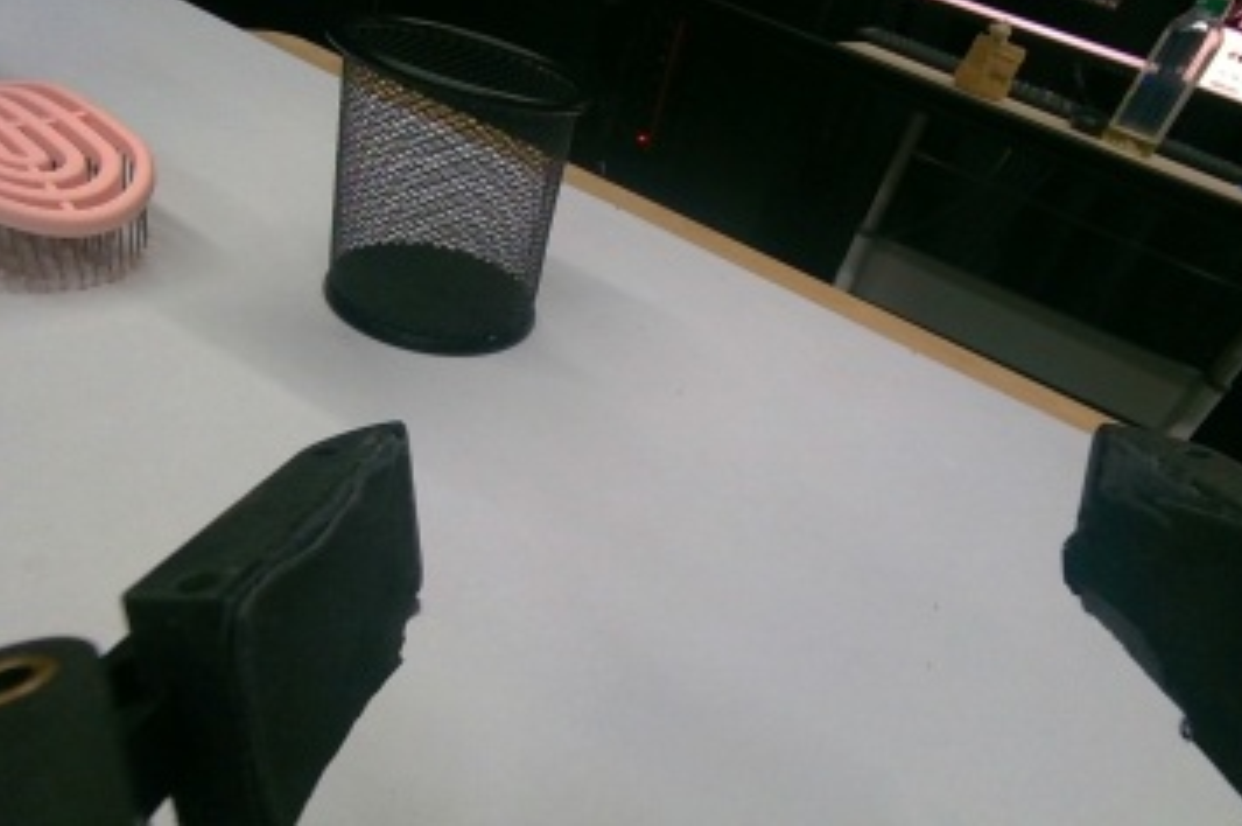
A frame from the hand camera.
Looking at the picture, what's the actual width of the cup at (446, 180)?
a) 4.9 cm
b) 7.5 cm
Answer:
b)
What depth does the camera see the cup at (446, 180) at?
a) 12.6 cm
b) 3.2 cm
c) 25.0 cm
d) 6.3 cm
Answer:
c)
